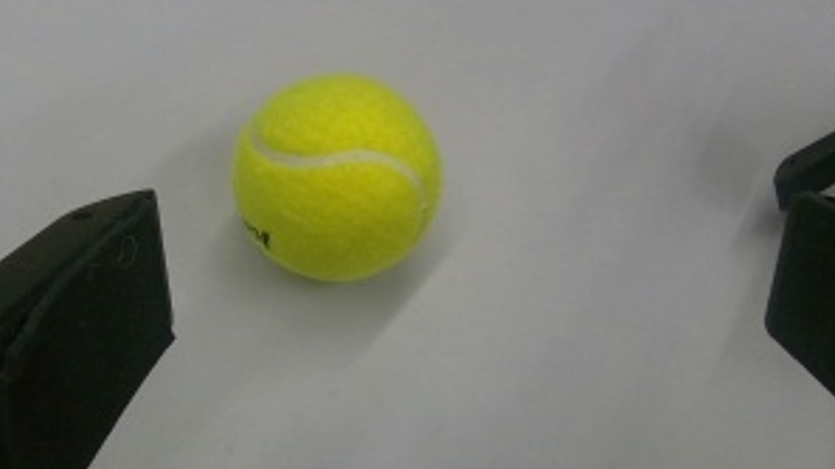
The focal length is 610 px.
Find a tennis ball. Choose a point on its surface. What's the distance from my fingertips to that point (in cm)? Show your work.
Where the fingertips would meet: at (456, 213), depth ≈ 11.2 cm
Tennis ball: at (338, 153), depth ≈ 16.8 cm
Forward = object depth − fingertip depth = 16.8 − 11.2 = 5.6 cm
Right of the fingertips ≈ -2.7 cm
Down from the fingertips ≈ -1.6 cm
Straight-line distance = √(forward² + right² + down²) = √(5.6² + (-2.7)² + (-1.6)²) = 6.4 cm
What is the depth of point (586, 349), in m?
0.23
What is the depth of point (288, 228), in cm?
17.4
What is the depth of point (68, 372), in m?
0.07
